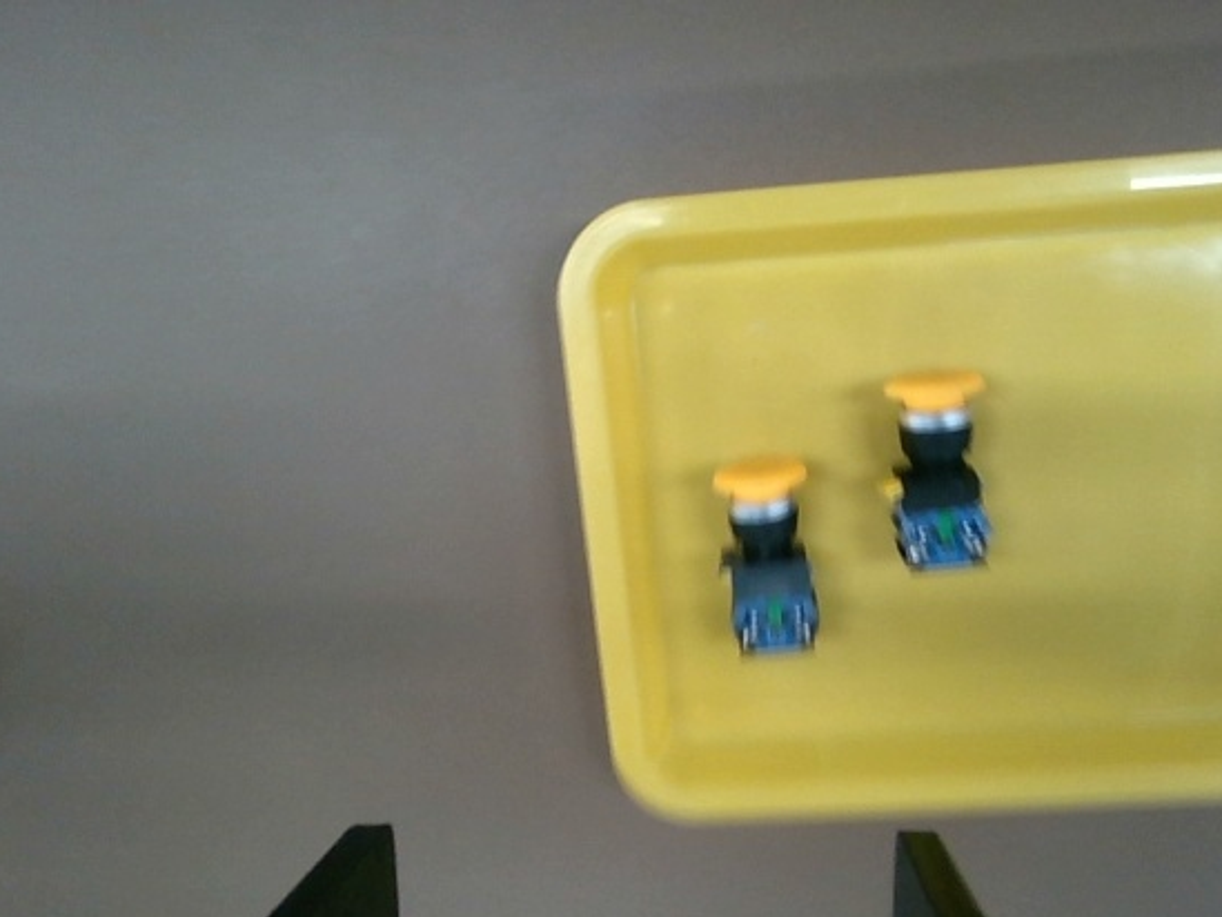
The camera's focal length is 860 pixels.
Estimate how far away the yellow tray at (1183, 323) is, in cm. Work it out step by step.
Physical size ≈ 26.7 cm
Opposite edges: (984, 173), (1031, 803)
Size in pixels = √((1031 − 984)² + (803 − 173)²) = 632 px
Distance from the camera = focal length × physical size / size in pixels = 860 × 26.7 / 632 = 36.3 cm
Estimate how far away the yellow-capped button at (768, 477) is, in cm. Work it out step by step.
Physical size ≈ 3.8 cm
Opposite edges: (716, 491), (805, 469)
Size in pixels = √((805 − 716)² + (491 − 469)²) = 92 px
Distance from the camera = focal length × physical size / size in pixels = 860 × 3.8 / 92 = 35.5 cm
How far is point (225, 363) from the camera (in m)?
0.376
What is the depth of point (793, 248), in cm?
34.1
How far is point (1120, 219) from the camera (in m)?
0.333
